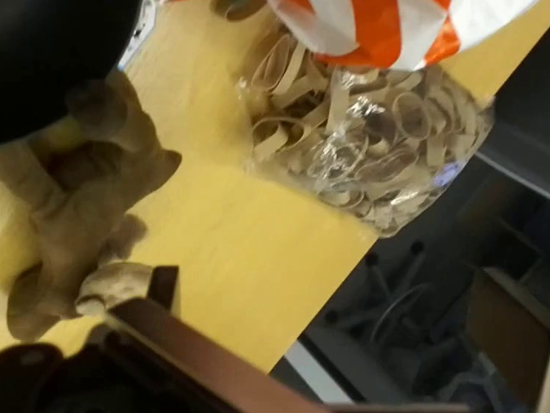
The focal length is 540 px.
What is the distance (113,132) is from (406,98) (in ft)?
0.710

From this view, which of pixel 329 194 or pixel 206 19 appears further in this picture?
pixel 329 194

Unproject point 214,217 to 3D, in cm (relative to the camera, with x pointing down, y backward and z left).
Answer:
(1.0, -49.3, 5.6)

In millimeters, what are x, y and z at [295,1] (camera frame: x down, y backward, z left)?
(-87, -232, -8)

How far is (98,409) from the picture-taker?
108 millimetres

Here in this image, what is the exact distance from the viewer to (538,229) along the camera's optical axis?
8.843 ft

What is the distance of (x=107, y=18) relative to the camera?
0.286 metres

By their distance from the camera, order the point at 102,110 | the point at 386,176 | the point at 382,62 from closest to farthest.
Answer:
the point at 382,62 < the point at 102,110 < the point at 386,176

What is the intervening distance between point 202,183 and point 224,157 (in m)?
0.029

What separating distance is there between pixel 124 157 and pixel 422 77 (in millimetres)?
219

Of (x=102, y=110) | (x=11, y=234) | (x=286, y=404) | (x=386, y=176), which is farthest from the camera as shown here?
(x=386, y=176)

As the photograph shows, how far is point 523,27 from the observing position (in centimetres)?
62.4

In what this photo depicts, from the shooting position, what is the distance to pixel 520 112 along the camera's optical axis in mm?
749

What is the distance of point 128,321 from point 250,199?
40.0 centimetres

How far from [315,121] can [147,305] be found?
0.997 feet

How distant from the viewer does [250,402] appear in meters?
0.086

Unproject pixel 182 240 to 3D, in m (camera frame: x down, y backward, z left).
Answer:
(0.031, -0.483, 0.084)

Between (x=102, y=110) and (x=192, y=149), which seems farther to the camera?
(x=192, y=149)

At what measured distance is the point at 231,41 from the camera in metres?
0.404

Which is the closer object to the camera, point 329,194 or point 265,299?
point 329,194

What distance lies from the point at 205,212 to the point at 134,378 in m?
0.385

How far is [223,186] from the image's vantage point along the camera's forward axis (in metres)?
0.479

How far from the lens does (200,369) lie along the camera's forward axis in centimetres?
9.3
